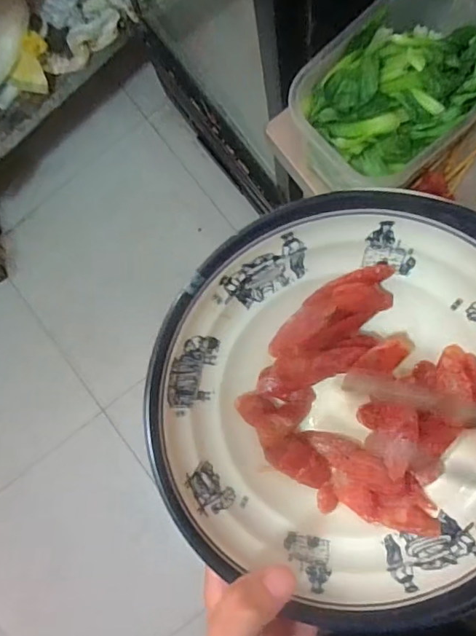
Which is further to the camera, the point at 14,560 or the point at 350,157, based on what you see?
the point at 14,560

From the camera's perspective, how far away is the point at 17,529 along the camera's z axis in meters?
1.438

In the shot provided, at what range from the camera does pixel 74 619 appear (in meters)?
1.426

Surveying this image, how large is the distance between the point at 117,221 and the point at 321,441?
131.2 cm

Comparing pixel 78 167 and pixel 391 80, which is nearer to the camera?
pixel 391 80

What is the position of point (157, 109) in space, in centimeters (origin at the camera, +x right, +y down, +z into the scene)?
(-22.5, -56.6, 146.9)

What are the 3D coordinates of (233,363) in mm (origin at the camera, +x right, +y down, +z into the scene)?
(-2, 28, 282)

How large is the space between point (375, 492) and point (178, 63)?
1.114 meters

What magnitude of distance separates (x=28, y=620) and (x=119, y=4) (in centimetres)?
167.6

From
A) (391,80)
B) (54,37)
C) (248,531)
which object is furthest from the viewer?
(54,37)

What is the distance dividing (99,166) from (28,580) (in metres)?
1.246

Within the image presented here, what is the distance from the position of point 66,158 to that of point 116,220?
0.246 metres

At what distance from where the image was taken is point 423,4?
0.501m

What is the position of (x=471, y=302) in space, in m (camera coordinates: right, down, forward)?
(0.123, -0.006, 0.263)

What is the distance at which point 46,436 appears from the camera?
1470 mm

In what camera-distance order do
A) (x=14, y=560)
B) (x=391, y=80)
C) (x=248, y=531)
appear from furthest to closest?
(x=14, y=560), (x=391, y=80), (x=248, y=531)

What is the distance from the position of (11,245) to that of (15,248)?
1.7 cm

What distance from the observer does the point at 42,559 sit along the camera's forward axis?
4.687 ft

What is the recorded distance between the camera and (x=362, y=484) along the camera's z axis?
27.9 centimetres

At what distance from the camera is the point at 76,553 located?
1.450 meters

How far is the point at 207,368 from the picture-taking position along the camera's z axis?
0.273 m

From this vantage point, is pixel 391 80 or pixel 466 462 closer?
pixel 466 462

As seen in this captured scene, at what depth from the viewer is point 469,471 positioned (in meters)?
0.266
